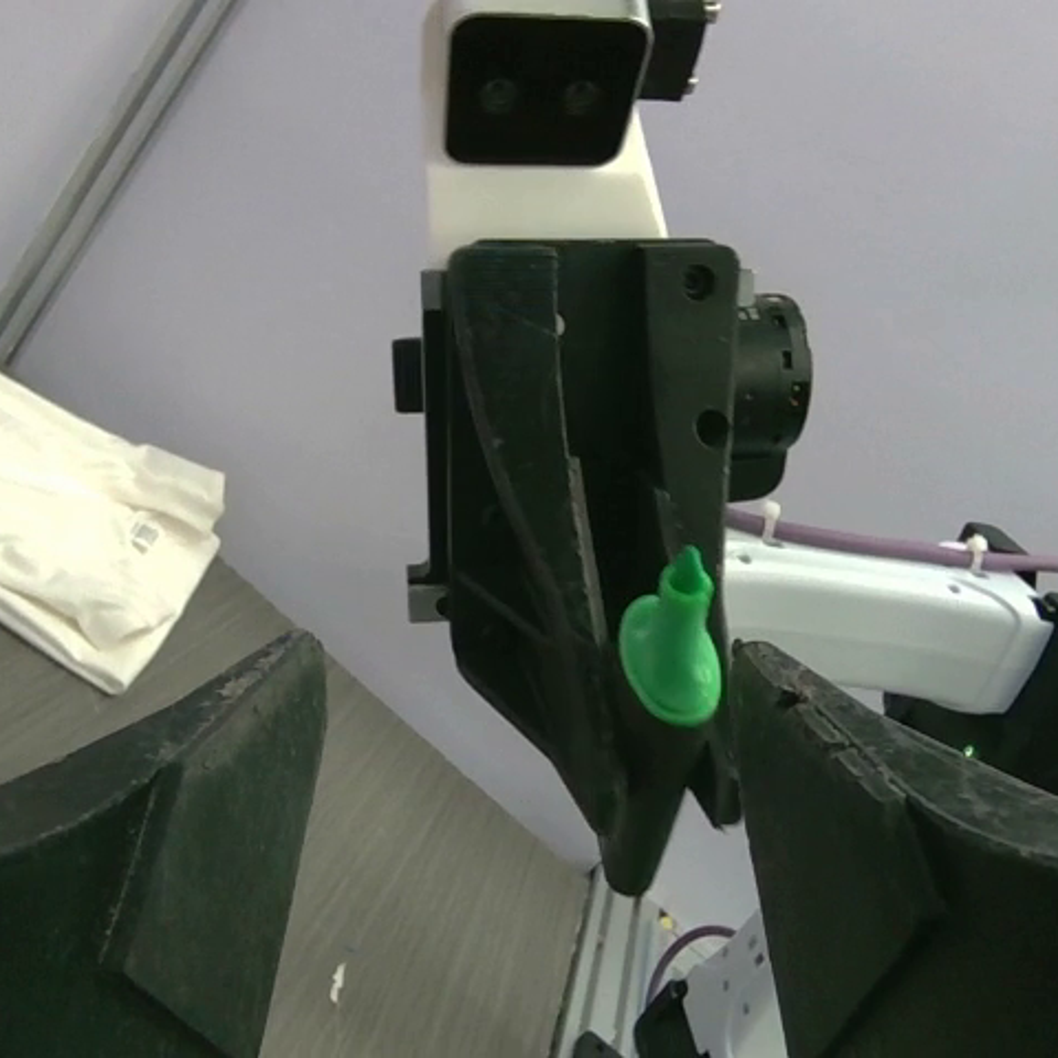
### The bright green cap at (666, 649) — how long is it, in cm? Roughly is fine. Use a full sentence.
From one end to the other, the bright green cap at (666, 649) is roughly 3 cm.

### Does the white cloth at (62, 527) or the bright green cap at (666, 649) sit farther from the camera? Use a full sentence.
Between the white cloth at (62, 527) and the bright green cap at (666, 649), the more distant from the lens is the white cloth.

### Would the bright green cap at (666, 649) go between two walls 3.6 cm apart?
Yep.

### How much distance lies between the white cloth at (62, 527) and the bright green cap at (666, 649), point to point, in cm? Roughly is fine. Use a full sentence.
Measured point to point, the white cloth at (62, 527) and the bright green cap at (666, 649) are 63 cm apart.

